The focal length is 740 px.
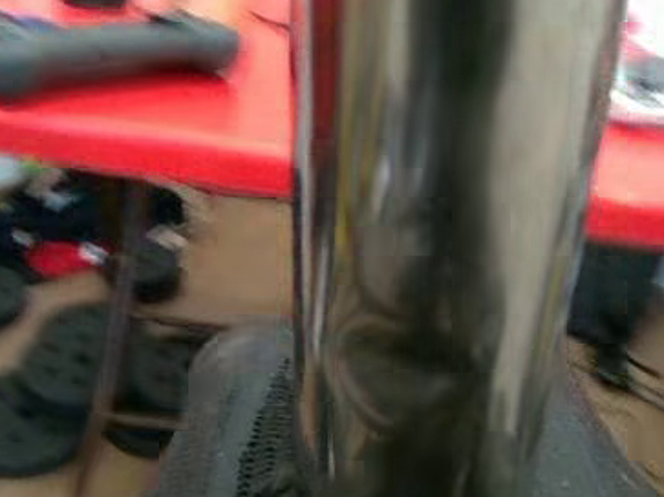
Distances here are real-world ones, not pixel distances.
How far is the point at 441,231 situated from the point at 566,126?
12 millimetres

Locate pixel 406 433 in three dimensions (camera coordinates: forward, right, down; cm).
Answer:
(6.5, 0.6, 1.6)

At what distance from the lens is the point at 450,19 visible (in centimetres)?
5.4

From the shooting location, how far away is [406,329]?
0.06 meters

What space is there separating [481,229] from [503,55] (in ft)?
0.04

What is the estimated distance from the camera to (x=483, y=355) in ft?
0.21

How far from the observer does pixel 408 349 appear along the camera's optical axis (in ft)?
0.21

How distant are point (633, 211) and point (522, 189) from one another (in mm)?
543

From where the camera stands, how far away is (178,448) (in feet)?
0.26

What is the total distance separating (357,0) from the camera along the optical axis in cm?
5.5

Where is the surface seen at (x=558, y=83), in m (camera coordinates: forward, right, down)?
(0.057, 0.017, -0.012)

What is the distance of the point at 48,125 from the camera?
1.601 ft

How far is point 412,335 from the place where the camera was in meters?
0.06

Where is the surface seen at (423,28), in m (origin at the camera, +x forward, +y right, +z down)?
(0.055, 0.007, -0.016)

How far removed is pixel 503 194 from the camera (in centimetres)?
5.8
